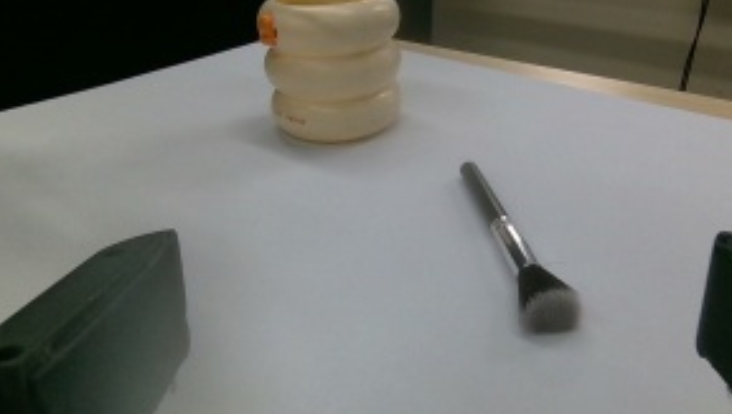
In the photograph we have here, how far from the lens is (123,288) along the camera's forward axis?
0.065m

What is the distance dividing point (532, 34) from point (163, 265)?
169.9cm

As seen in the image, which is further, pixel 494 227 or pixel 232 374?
pixel 494 227

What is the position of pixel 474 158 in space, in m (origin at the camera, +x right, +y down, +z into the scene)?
(0.075, -0.033, 0.378)

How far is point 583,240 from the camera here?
11.27 inches

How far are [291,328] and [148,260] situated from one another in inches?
7.21

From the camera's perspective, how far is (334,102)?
399 millimetres

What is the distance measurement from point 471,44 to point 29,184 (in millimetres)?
1566

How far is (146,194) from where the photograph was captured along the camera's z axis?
1.213 feet

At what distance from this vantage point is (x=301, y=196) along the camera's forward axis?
13.86 inches

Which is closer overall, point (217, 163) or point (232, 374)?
point (232, 374)

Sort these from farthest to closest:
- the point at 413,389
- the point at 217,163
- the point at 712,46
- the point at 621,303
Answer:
the point at 712,46 > the point at 217,163 > the point at 621,303 > the point at 413,389

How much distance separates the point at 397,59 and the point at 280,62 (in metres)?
0.086

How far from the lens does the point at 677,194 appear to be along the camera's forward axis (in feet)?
1.040

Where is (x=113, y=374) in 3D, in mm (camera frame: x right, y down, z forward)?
(-28, 19, 63)

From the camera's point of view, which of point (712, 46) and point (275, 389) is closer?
point (275, 389)

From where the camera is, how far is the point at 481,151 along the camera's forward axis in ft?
1.270

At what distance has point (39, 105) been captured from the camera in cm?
55.0

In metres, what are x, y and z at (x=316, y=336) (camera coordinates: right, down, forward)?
(-0.021, 0.057, 0.242)

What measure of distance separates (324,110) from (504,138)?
0.133m

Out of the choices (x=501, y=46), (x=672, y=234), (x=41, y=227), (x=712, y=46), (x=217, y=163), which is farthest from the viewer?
(x=501, y=46)

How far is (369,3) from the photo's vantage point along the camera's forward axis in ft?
1.240

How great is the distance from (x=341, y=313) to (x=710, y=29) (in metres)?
1.422
